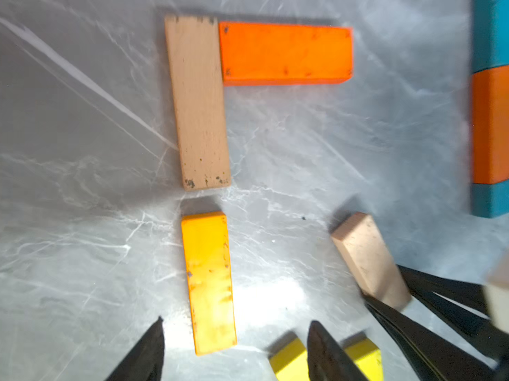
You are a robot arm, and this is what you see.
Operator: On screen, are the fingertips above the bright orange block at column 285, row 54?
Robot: No.
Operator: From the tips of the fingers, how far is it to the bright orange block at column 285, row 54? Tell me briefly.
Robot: The gap is 14.7 cm.
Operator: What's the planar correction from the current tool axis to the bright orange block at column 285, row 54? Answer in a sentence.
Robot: It's 2.9 cm to the right and 10.0 cm up in the gripper's frame.
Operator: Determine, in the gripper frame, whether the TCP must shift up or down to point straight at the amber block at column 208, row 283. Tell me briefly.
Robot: The gripper should go down.
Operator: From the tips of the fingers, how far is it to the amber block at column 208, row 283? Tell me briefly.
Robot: The gap is 5.6 cm.
